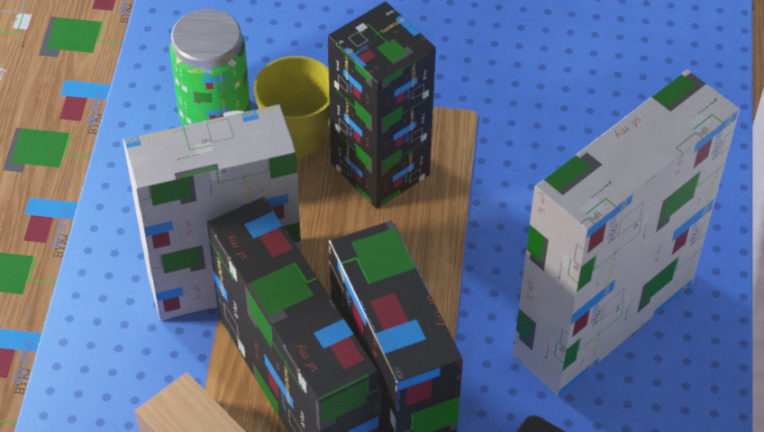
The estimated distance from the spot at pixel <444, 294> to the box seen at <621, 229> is 28 cm.
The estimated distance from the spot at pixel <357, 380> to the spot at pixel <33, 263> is 132 cm.
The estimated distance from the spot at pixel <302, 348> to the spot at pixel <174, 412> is 17 cm.
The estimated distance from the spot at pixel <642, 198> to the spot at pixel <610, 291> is 13 cm.
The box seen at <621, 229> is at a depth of 153 cm.
